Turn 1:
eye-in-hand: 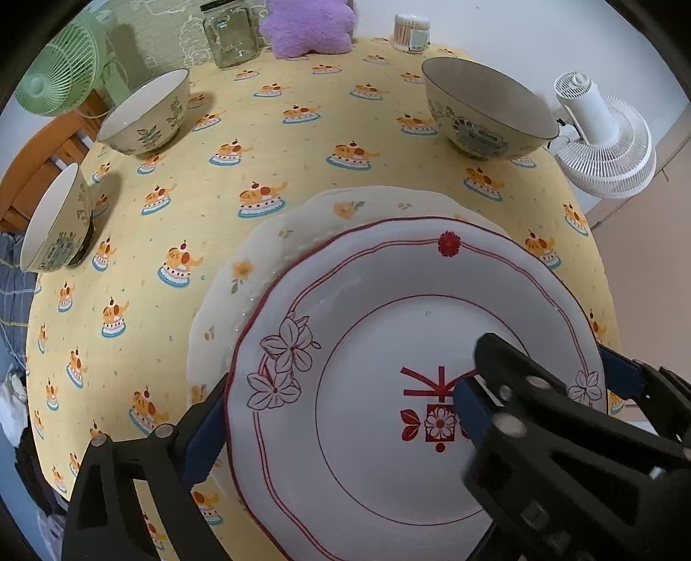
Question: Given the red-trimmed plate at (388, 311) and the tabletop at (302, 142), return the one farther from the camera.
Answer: The tabletop.

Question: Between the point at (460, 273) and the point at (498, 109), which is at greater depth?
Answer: The point at (498, 109).

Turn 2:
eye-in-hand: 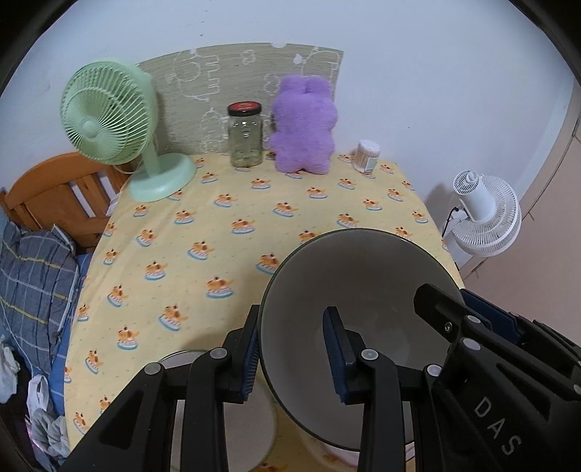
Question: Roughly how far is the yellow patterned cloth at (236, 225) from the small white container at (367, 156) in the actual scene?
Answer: 33.2 cm.

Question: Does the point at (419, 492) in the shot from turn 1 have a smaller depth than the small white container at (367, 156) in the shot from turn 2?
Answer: Yep.

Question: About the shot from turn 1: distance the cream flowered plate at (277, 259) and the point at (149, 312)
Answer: 12.7 cm.

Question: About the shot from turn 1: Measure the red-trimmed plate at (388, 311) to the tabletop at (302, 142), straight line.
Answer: 17.4 cm.

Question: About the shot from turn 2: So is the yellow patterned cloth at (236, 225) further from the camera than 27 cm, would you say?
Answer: Yep.

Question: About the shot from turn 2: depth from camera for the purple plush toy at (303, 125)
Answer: 38.9 cm.

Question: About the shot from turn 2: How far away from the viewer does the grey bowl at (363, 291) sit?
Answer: 13.9 cm.

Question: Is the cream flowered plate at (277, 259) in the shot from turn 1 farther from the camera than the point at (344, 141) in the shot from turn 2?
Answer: Nope.

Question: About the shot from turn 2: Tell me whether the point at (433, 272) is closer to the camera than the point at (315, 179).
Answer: Yep.

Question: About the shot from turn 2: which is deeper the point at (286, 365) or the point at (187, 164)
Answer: The point at (187, 164).

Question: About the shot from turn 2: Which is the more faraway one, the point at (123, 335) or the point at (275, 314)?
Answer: The point at (123, 335).

